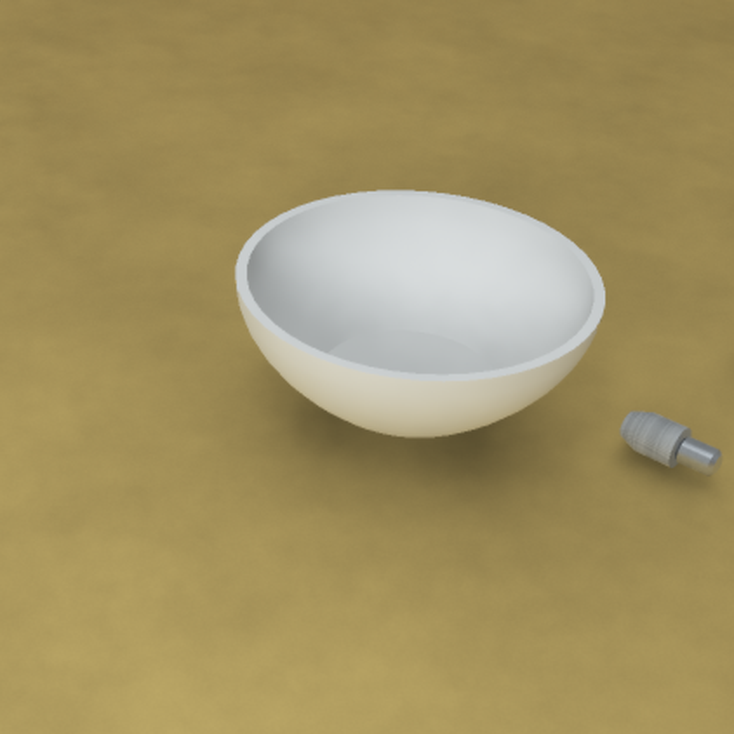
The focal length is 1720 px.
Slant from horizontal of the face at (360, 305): 44°
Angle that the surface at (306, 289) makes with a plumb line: 39°
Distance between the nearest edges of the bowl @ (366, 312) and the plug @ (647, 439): 2.6 centimetres
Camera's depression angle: 33°
